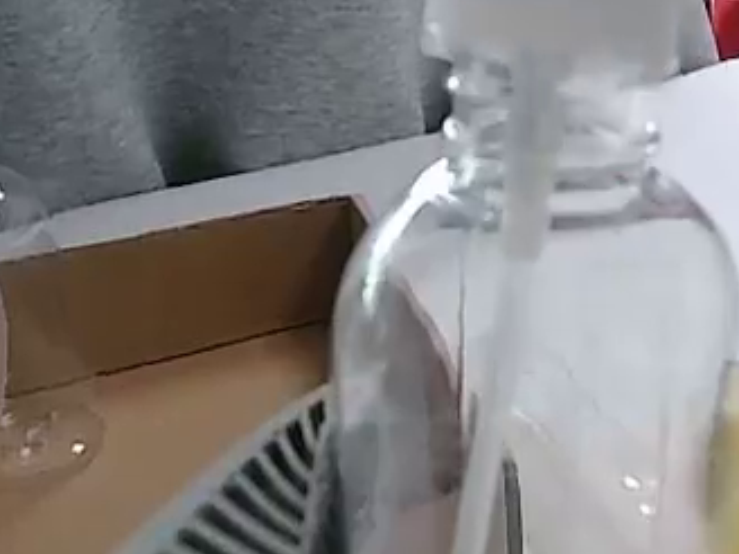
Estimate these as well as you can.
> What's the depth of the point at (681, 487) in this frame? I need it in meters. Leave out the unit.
0.10
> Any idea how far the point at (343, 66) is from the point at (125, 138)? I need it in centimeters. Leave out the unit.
10
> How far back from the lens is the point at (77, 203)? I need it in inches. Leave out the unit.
19
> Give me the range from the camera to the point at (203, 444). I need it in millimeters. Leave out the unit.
342
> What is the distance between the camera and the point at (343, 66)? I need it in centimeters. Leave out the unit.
47
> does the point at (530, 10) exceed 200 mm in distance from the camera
no
